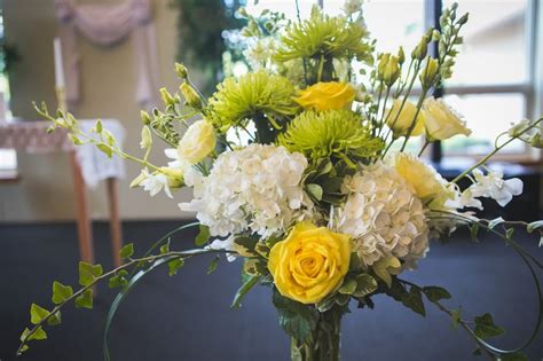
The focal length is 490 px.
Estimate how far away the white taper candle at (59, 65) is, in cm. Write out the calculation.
Edge pixels: (56, 37), (60, 87)
Real span: about 23.6 cm
Apparent span = sqrt((60 - 56)^2 + (87 - 37)^2) = 50 px
Distance from the camera = focal length * real span / apparent span = 490 * 23.6 / 50 = 231.3 cm
